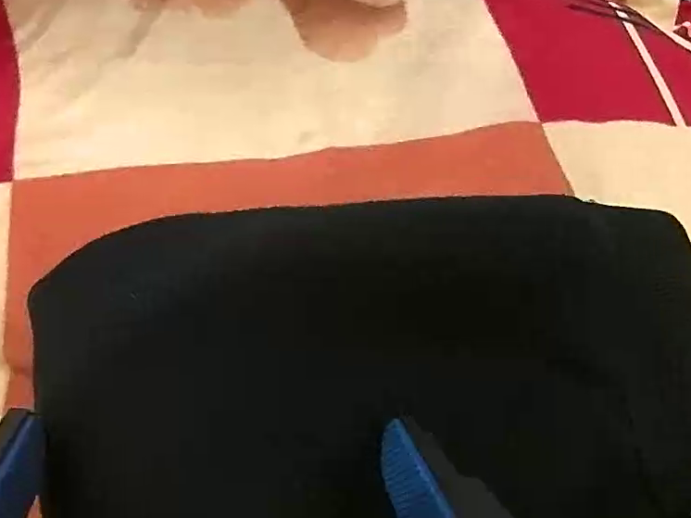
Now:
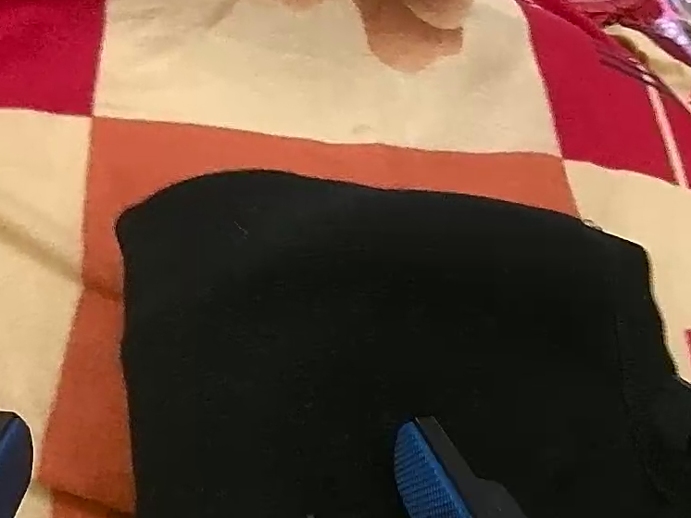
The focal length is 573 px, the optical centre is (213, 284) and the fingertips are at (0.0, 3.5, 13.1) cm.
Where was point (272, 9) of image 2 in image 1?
[190, 24]
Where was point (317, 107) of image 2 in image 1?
[254, 121]
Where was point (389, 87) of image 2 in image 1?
[331, 82]
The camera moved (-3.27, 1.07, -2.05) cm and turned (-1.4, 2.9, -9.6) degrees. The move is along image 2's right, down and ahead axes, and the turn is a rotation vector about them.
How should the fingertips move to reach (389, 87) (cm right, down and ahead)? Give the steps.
Match in image 1: (331, 82)
Lens distortion: too large to triangulate
Depth ≈ 27.2 cm
Right of the camera ≈ 9.0 cm
Down from the camera ≈ -10.1 cm
Offset = (right, down, depth) - fingertips = (9.0, -10.1, 27.2) - (0.0, 3.5, 13.1) = (9.0, -13.6, 14.1) cm
Between the fingers? no
